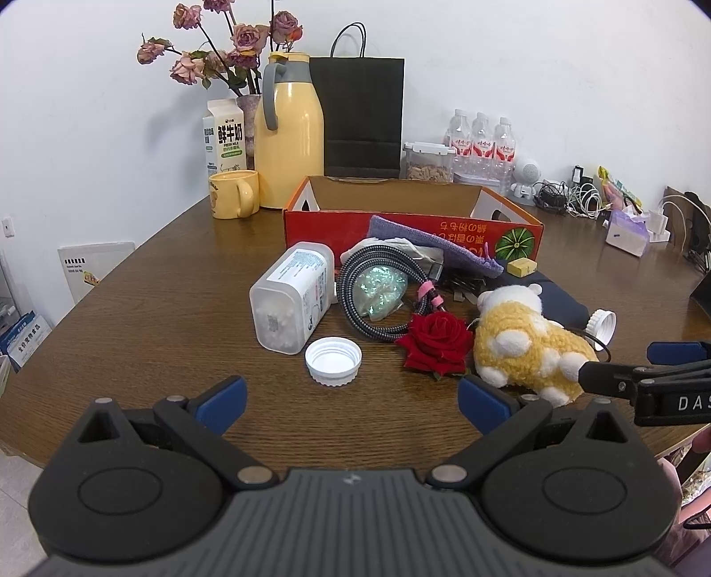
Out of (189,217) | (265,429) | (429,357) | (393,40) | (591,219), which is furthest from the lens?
(591,219)

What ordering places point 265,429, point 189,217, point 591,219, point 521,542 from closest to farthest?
point 521,542, point 265,429, point 189,217, point 591,219

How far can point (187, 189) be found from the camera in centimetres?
83.4

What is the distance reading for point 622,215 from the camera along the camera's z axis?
1.763ft

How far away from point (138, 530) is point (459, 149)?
867 millimetres

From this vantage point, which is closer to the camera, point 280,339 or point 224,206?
point 280,339

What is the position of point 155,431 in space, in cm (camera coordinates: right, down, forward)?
(-5.9, 4.1, 8.1)

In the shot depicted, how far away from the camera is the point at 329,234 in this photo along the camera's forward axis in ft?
1.235

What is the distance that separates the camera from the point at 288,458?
0.183 meters

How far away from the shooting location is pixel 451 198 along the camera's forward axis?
57.8 cm

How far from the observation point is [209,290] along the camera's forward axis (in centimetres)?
34.9

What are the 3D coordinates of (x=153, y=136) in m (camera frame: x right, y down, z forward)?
(-0.574, -0.459, 0.746)

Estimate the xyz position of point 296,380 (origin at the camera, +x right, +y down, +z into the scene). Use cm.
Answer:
(-4.3, 6.3, 24.1)

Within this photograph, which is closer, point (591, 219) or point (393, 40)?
point (393, 40)

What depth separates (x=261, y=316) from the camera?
0.248 metres

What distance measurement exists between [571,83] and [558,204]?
38.7cm

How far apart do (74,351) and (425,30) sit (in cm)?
94.4

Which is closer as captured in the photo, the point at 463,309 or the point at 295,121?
the point at 463,309

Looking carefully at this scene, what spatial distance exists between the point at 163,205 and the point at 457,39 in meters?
0.948

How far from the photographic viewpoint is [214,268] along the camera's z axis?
1.307 feet

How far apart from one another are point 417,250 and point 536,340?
0.502 feet

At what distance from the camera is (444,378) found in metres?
0.245

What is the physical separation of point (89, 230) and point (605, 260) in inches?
57.33
